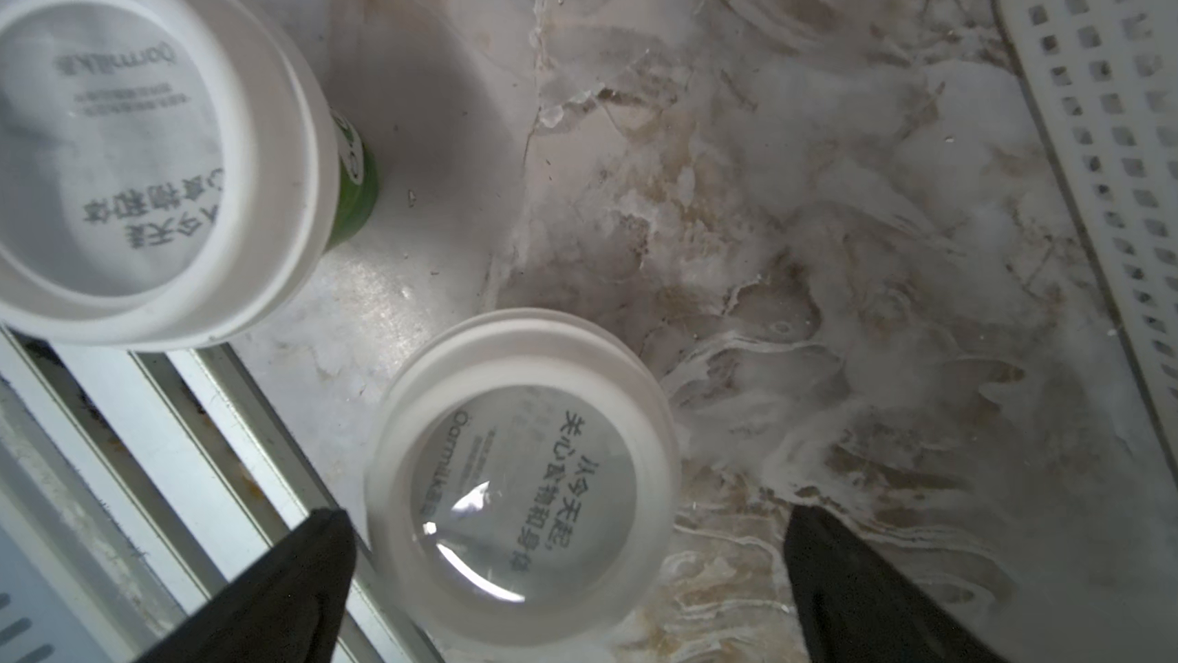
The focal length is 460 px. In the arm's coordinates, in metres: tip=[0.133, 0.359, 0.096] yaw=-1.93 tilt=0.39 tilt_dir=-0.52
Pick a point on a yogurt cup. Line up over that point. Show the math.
Yogurt cup: pixel (521, 484)
Spot straight below the gripper: (572, 498)
Gap right in the picture ~ -0.012 m
Gap up in the picture ~ 0.003 m
Picture right, in the arm's axes = (cos(yaw), sin(yaw)) = (cos(-1.93), sin(-1.93)) = (-0.352, -0.936)
Picture up, in the arm's axes = (-sin(yaw), cos(yaw)) = (0.936, -0.352)
Move = gap right * picture right + gap up * picture up = -0.012 * (-0.352, -0.936) + 0.003 * (0.936, -0.352) = (0.007, 0.010) m
New position = tip + move = (0.133, 0.359) + (0.007, 0.010) = (0.140, 0.369) m
Distance to move = sqrt(0.007**2 + 0.010**2) = 0.012 m
Lined up before the move (within 0.02 m)? 0.012 < 0.02, so yes
